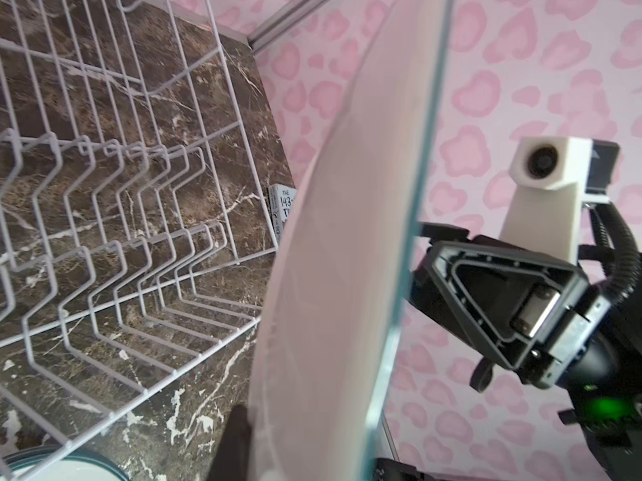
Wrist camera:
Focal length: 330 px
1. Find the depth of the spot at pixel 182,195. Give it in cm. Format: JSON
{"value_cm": 41.7}
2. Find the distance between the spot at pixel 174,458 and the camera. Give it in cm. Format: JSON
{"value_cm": 32.8}
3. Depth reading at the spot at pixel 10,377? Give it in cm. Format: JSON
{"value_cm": 21.7}
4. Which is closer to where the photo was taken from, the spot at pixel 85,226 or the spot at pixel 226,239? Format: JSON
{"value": "spot at pixel 85,226"}
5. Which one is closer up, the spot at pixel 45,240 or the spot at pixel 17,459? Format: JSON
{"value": "spot at pixel 17,459"}
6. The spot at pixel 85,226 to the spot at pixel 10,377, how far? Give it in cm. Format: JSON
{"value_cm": 13.4}
